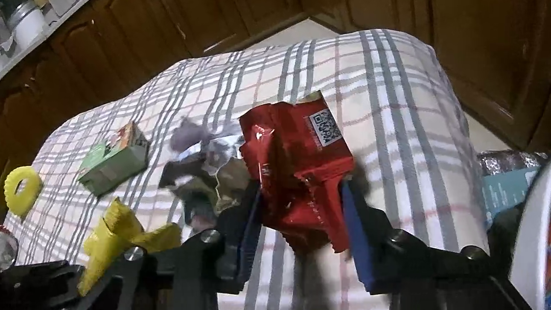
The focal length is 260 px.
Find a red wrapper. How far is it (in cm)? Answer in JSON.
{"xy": [298, 156], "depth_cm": 12.0}
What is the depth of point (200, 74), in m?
0.305
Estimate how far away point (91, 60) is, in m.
0.938
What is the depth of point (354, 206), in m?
0.095
